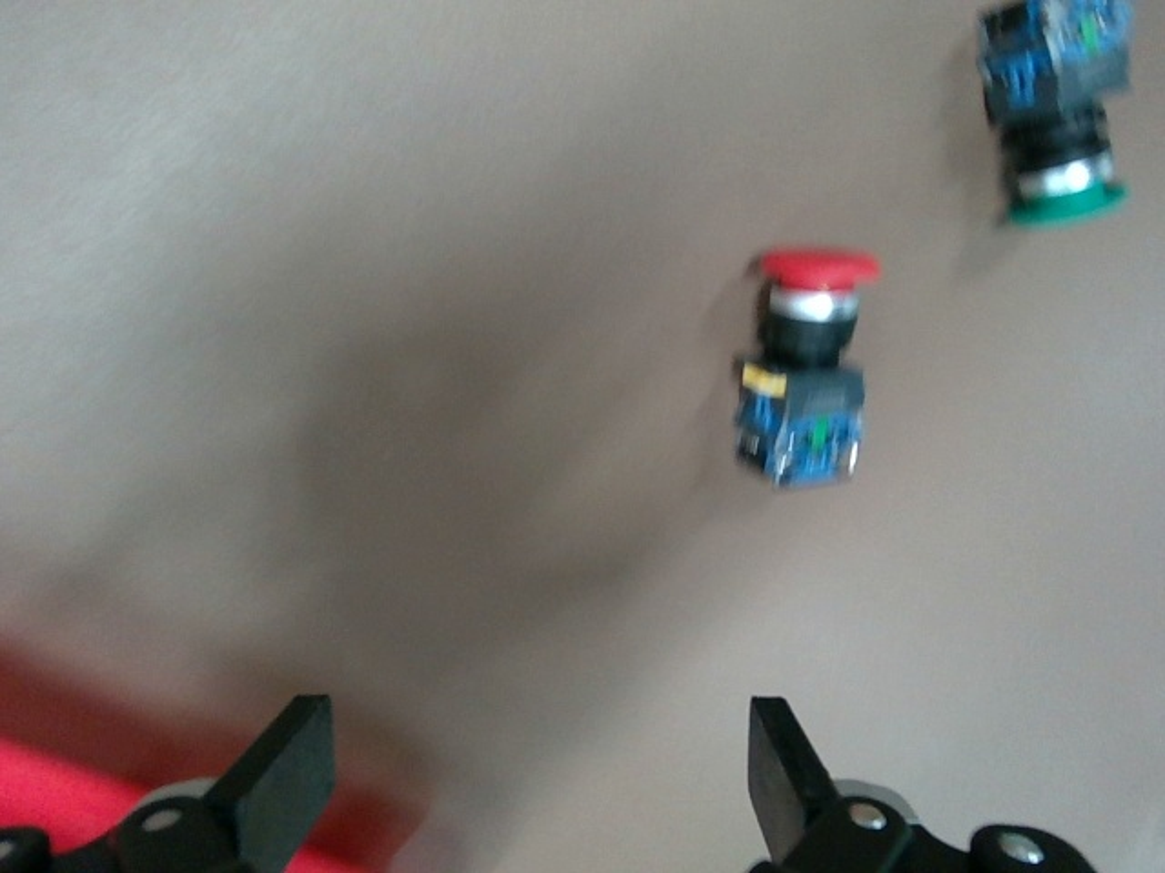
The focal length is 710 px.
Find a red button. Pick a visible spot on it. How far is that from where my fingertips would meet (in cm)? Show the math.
Where the fingertips would meet: at (543, 710), depth ≈ 16.4 cm
Red button: at (794, 268), depth ≈ 23.7 cm
Ahead = object depth - fingertip depth = 23.7 - 16.4 = 7.3 cm
Right of the fingertips ≈ 8.0 cm
Down from the fingertips ≈ -12.2 cm
Distance = √(ahead² + right² + down²) = √(7.3² + 8.0² + (-12.2)²) = 16.3 cm
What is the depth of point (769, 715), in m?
0.138
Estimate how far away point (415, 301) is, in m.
0.213
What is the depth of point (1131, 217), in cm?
30.7
